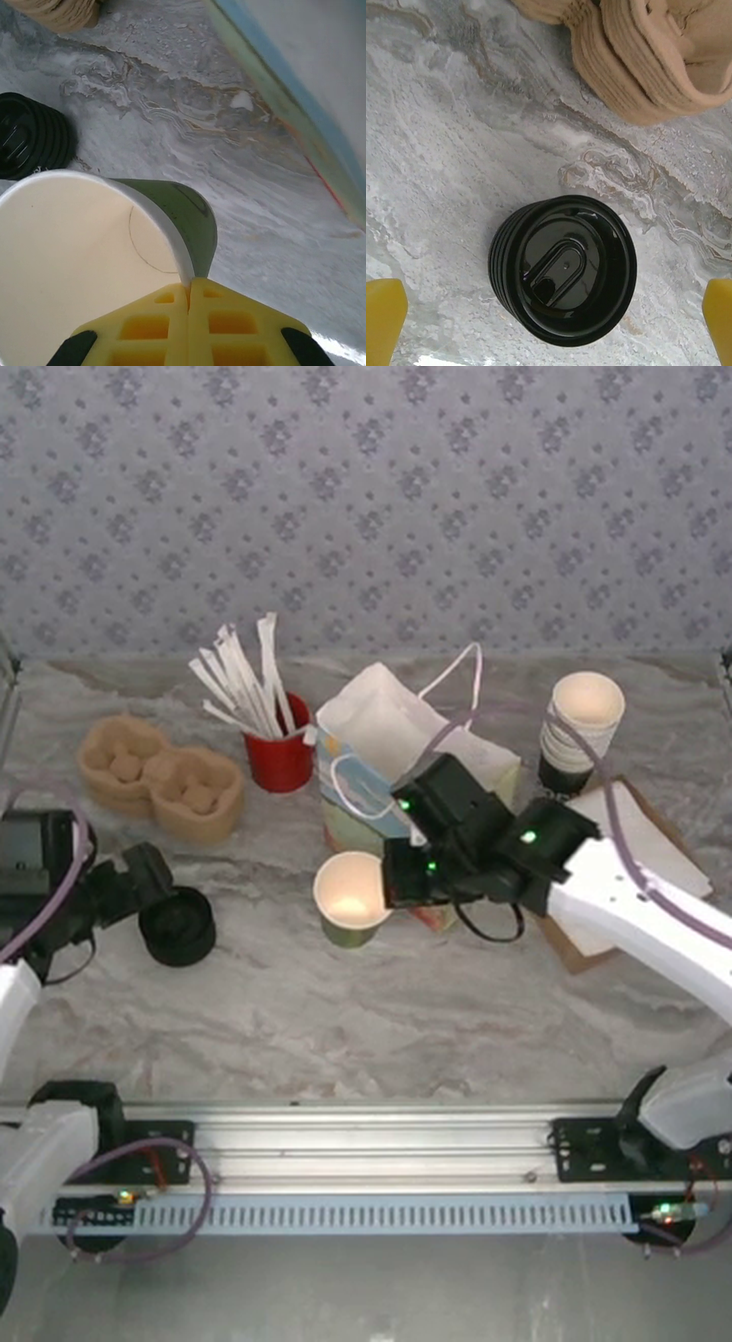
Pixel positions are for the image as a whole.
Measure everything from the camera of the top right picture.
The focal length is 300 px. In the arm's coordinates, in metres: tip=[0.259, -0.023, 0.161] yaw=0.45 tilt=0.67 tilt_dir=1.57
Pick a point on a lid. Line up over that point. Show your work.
Lid: at (563, 266)
Going straight down, the gripper lands at: (506, 264)
Gap right in the picture ≈ 0.043 m
Gap up in the picture ≈ -0.006 m
Picture right, in the arm's axes = (cos(yaw), sin(yaw)) = (cos(0.45), sin(0.45)) = (0.900, 0.435)
Picture up, in the arm's axes = (-sin(yaw), cos(yaw)) = (-0.435, 0.900)
Move = gap right * picture right + gap up * picture up = 0.043 * (0.900, 0.435) + (-0.006) * (-0.435, 0.900) = (0.041, 0.013) m
Goal = tip + move = (0.259, -0.023) + (0.041, 0.013) = (0.300, -0.010) m
Length of the move = sqrt(0.041^2 + 0.013^2) = 0.043 m
Lined up already (within 0.02 m)? 0.043 >= 0.02, so no
